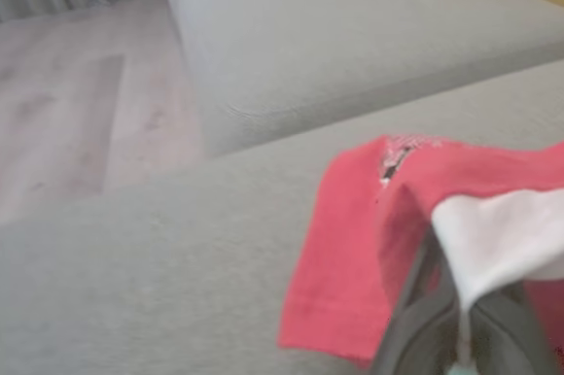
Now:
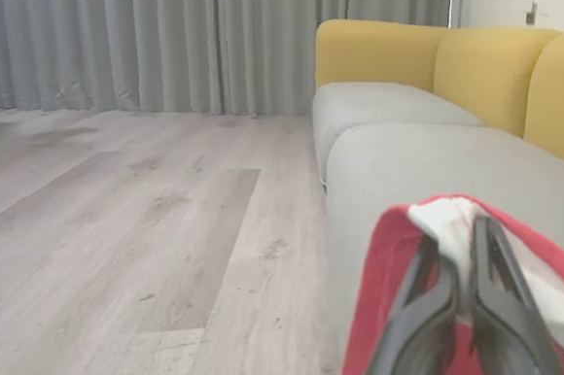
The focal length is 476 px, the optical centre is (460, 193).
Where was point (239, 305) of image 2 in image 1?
[131, 171]
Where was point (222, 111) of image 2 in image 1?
[68, 6]
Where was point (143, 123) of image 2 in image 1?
out of view
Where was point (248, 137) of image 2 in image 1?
[105, 26]
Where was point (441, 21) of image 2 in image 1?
out of view
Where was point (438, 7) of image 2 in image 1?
out of view
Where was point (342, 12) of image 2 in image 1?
out of view
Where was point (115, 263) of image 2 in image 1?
out of view
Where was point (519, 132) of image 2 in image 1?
out of view
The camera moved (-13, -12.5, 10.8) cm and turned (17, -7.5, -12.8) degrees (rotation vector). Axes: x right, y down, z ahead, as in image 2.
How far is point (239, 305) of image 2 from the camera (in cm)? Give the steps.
Same point in image 1: (131, 171)
Lens distortion: too large to triangulate
Estimated depth ≈ 108.5 cm
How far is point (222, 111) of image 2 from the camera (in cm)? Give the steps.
Same point in image 1: (68, 6)
Lens distortion: too large to triangulate
Estimated depth ≈ 330.1 cm
